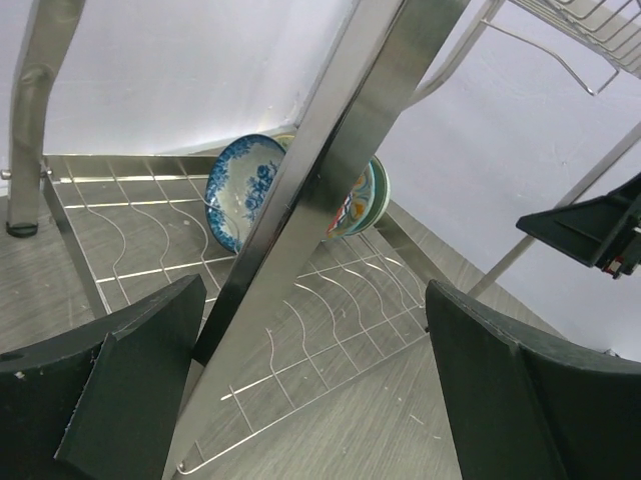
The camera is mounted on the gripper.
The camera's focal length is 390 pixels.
Q: Of pixel (531,92) and pixel (168,156), which one is farther from the camera?
A: It would be pixel (531,92).
Q: depth check: pixel (566,150) vs pixel (369,194), which is farther
A: The more distant is pixel (566,150).
Q: Tell me if pixel (527,366) is farther away than pixel (513,297). (yes/no)
A: no
